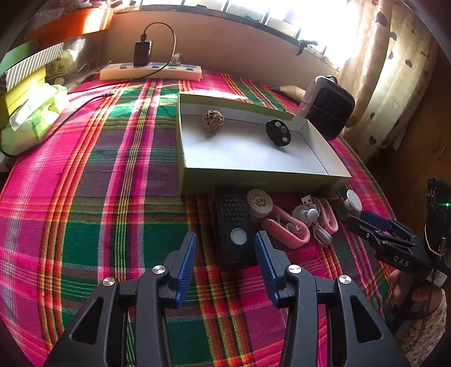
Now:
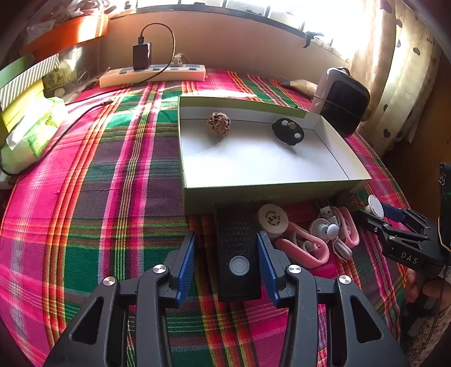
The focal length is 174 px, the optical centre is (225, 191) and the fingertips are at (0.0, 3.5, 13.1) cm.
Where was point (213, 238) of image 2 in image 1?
[207, 216]
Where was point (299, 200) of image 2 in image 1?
[283, 191]
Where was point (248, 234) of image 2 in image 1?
[243, 210]
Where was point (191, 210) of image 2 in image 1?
[188, 190]
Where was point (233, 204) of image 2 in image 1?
[225, 187]
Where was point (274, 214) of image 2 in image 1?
[261, 197]
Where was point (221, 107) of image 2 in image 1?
[216, 106]
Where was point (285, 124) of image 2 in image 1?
[277, 125]
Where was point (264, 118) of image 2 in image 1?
[254, 118]
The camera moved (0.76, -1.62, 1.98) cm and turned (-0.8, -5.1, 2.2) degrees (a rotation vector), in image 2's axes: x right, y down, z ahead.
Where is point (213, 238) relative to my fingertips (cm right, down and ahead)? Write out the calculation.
Match in image 1: (207, 216)
Lens distortion: too large to triangulate
Estimated depth ≈ 13.1 cm
Right of the camera = (x − centre x) × depth / focal length = (213 − 225) × 13.1 / 174 = -0.9 cm
Down from the camera = (y − centre y) × depth / focal length = (238 − 191) × 13.1 / 174 = 3.5 cm
From the fingertips = (right, down, depth) − fingertips = (-0.9, 3.5, 13.1) − (0.0, 3.5, 13.1) = (-0.9, 0.0, 0.0) cm
Between the fingers? yes
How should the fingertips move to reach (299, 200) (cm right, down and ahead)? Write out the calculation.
Match in image 1: (283, 191)
Lens distortion: too large to triangulate
Estimated depth ≈ 16.2 cm
Right of the camera ≈ 7.4 cm
Down from the camera ≈ 0.9 cm
From the fingertips = (right, down, depth) − fingertips = (7.4, 0.9, 16.2) − (0.0, 3.5, 13.1) = (7.4, -2.6, 3.1) cm
Between the fingers? no
